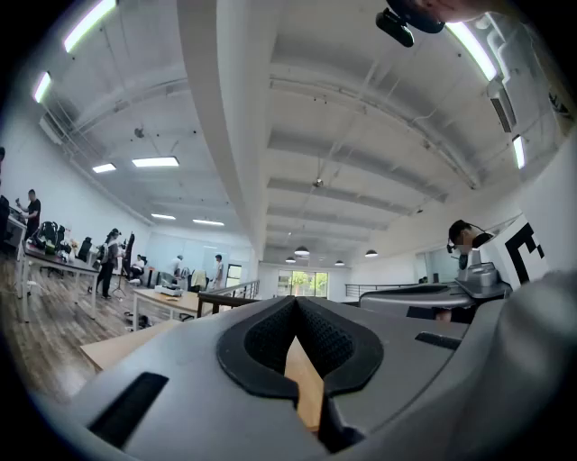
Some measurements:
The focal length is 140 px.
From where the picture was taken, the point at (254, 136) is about 5.0 feet away.
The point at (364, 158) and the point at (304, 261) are 16.1 feet apart.
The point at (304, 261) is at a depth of 20.7 feet.
